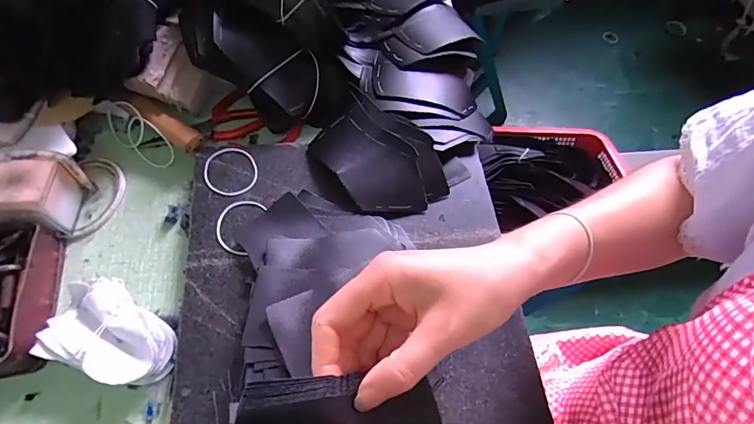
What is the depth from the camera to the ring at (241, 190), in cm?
43.4
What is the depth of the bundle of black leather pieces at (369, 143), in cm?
43.0
